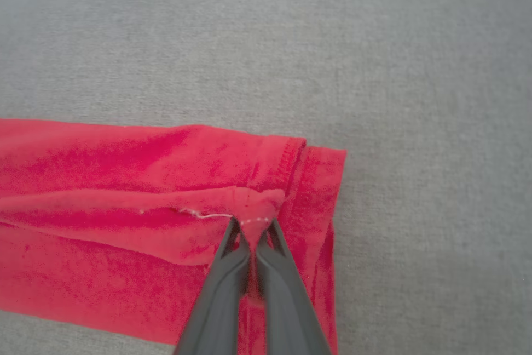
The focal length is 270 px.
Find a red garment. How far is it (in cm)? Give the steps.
Location: (56, 229)
Endpoints: (109, 330), (124, 127)
Size in pixels = √((124 - 109)² + (330 - 127)²) = 204 px
Physical size ≈ 11.8 cm
Depth = focal length × physical size / size in pixels = 270 × 11.8 / 204 = 15.6 cm
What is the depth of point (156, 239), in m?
0.148
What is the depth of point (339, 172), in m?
0.147
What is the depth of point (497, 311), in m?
0.126
